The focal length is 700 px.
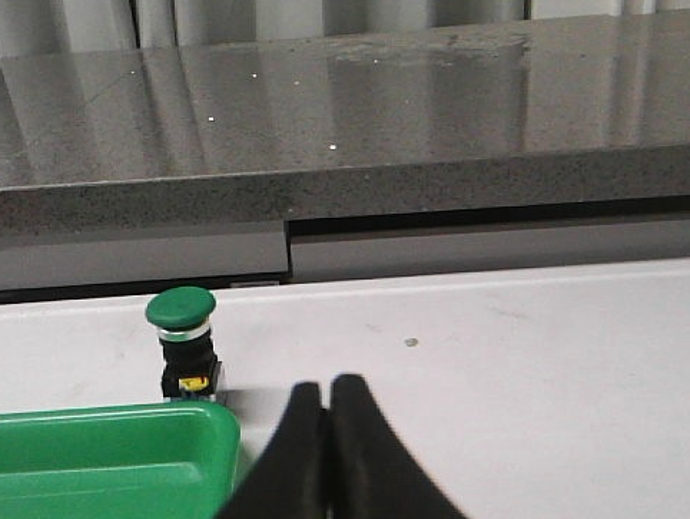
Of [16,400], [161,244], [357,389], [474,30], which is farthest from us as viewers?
[474,30]

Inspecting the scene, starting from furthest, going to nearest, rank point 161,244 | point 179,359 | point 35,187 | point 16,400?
point 161,244
point 35,187
point 16,400
point 179,359

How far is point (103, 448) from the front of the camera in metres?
0.386

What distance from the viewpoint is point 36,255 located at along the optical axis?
54.9cm

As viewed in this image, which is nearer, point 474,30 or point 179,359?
point 179,359

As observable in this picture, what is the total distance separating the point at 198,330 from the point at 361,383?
290mm

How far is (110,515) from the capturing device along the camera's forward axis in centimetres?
35.9

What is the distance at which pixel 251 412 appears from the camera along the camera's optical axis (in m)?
0.426

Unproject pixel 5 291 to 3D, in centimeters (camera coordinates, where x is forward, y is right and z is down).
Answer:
(56.6, -27.5, 2.6)

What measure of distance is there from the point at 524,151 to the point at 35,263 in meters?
0.387

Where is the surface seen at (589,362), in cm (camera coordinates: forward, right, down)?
(45.6, 15.4, 6.4)

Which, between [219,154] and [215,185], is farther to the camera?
[219,154]

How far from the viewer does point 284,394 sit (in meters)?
0.439

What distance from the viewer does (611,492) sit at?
359 millimetres

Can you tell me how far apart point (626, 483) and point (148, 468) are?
24.9cm

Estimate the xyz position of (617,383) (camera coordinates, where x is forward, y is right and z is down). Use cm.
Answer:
(43.5, 16.4, 7.4)

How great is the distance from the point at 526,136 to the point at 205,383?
31.6cm

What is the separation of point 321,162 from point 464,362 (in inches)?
7.16

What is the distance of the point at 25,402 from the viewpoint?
445 mm

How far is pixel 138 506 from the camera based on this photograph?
36.4 centimetres

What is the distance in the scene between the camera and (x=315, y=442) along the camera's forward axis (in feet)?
0.298

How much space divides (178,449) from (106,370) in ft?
0.371
